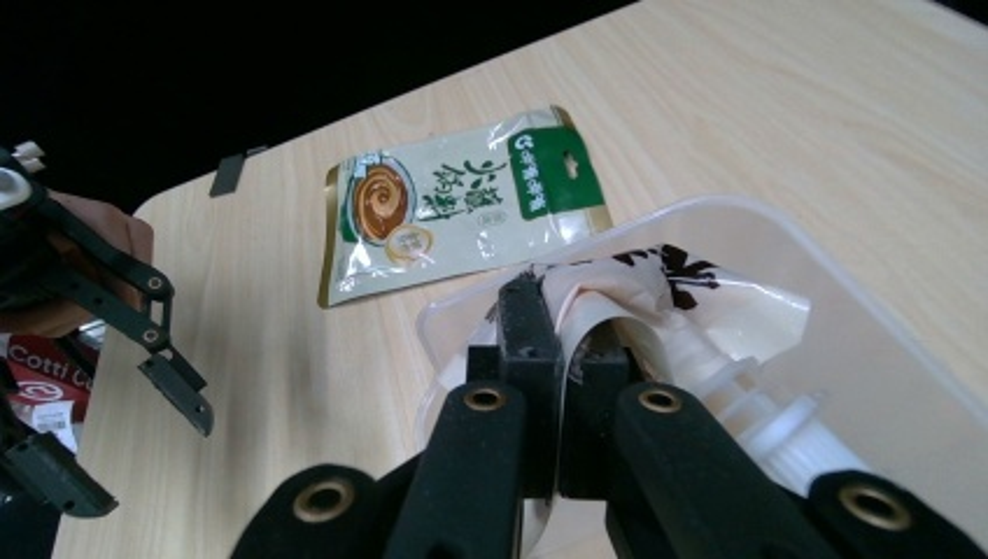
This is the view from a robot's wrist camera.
The container seen at x=900, y=413 to the packet seen at x=457, y=203, how far, in centimeters? Digits only. Answer: 24.2
Tell me how long the packet seen at x=457, y=203 is, end to end. Answer in centimeters. Digits only. Answer: 17.6
